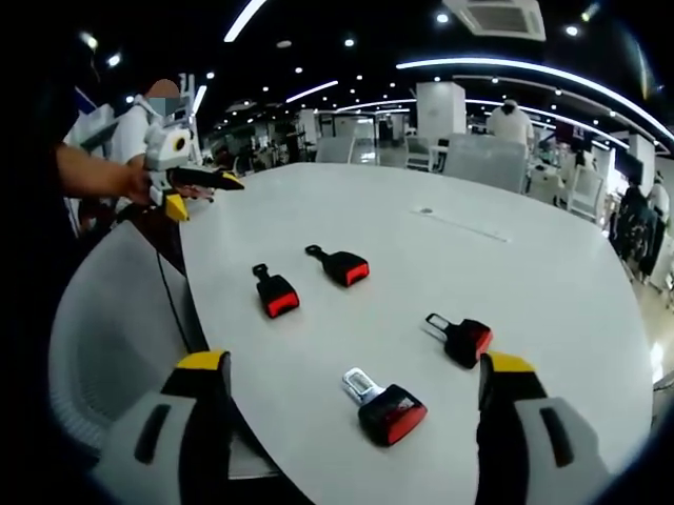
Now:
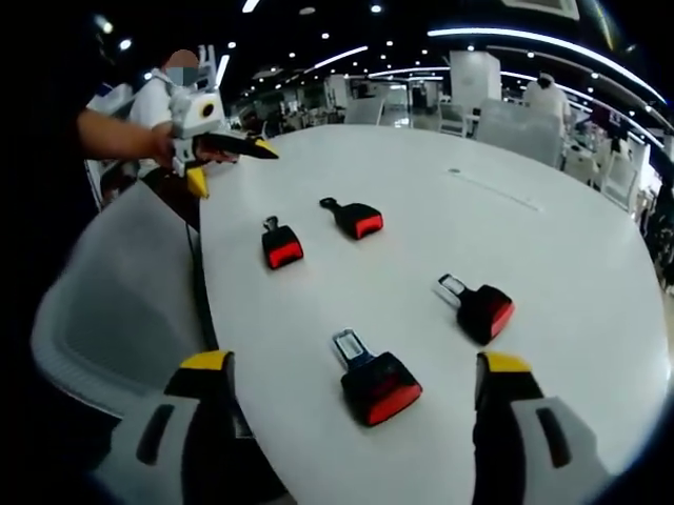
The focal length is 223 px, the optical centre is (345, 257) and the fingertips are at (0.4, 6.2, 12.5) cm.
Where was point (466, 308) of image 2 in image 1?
[451, 340]
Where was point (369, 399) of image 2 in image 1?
[384, 423]
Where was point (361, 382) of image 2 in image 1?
[375, 410]
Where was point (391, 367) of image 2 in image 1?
[399, 395]
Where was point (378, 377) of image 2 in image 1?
[390, 404]
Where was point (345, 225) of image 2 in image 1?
[335, 273]
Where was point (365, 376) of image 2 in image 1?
[379, 404]
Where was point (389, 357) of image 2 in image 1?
[395, 388]
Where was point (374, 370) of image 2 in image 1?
[385, 399]
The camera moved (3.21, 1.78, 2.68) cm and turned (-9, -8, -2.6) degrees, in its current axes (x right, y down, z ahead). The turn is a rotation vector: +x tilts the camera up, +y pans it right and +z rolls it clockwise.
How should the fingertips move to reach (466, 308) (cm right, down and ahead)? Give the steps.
Same point in image 1: (451, 340)
Lens distortion: too large to triangulate
Depth ~ 18.2 cm
Right of the camera ~ 11.3 cm
Down from the camera ~ 4.8 cm
From the fingertips = (right, down, depth) - fingertips = (11.3, 4.8, 18.2) - (0.4, 6.2, 12.5) = (10.9, -1.4, 5.7) cm
Between the fingers? no
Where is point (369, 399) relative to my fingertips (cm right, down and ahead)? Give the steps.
Same point in image 1: (384, 423)
Lens distortion: too large to triangulate
Depth ~ 12.8 cm
Right of the camera ~ 1.6 cm
Down from the camera ~ 9.6 cm
From the fingertips = (right, down, depth) - fingertips = (1.6, 9.6, 12.8) - (0.4, 6.2, 12.5) = (1.2, 3.4, 0.3) cm
Between the fingers? no
